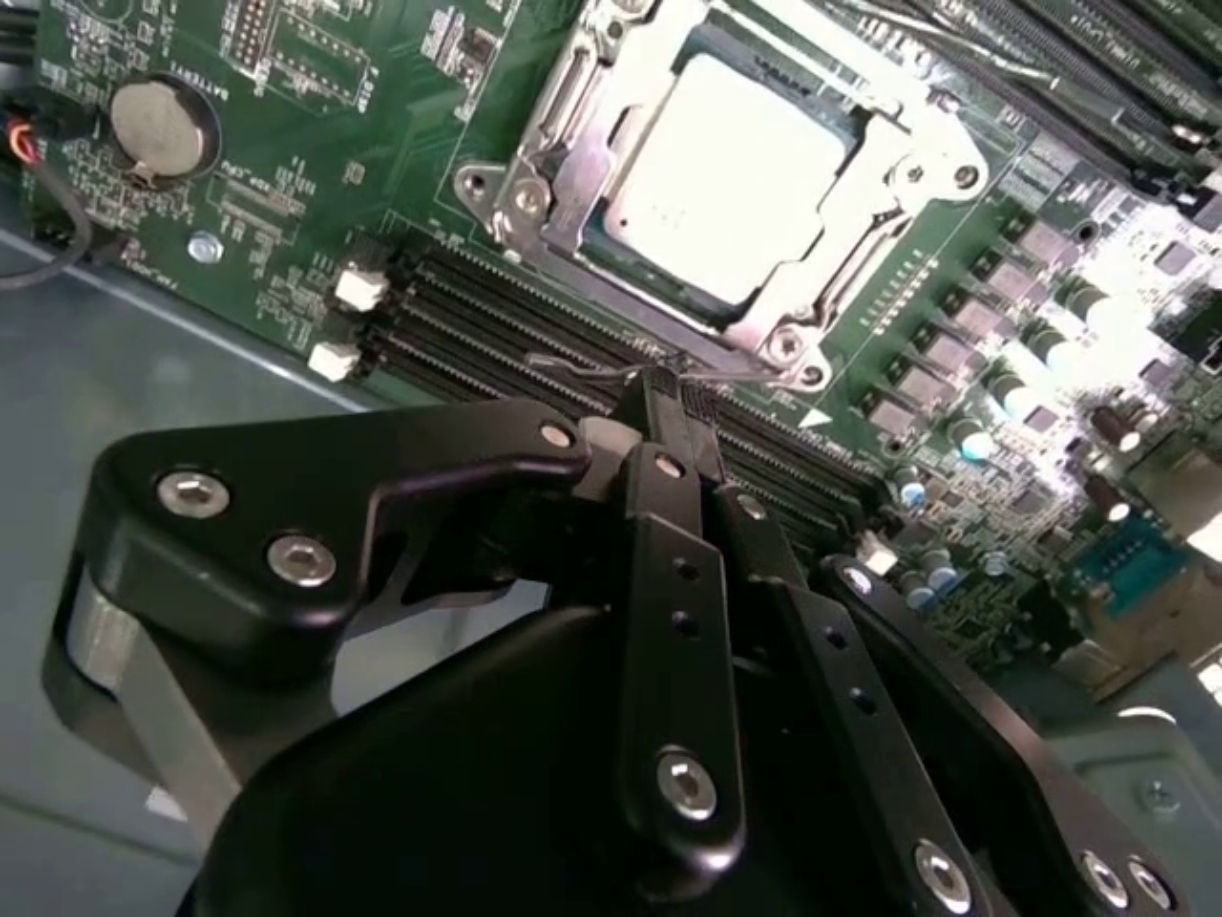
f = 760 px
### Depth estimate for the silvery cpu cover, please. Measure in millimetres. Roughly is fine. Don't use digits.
One hundred fifty-eight millimetres

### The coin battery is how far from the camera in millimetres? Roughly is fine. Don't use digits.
One hundred sixty-three millimetres

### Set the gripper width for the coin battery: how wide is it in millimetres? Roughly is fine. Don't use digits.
Twenty-four millimetres

